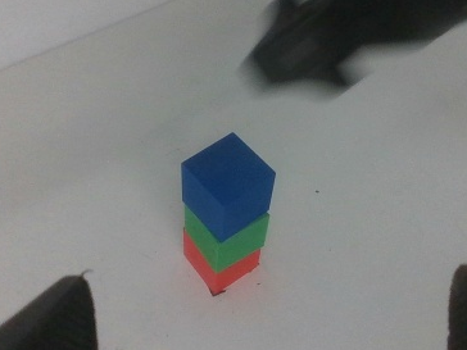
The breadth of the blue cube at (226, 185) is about 7 cm.
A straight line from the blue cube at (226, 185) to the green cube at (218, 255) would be 7 cm long.
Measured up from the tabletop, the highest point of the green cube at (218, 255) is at 9 cm.
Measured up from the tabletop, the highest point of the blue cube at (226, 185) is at 15 cm.
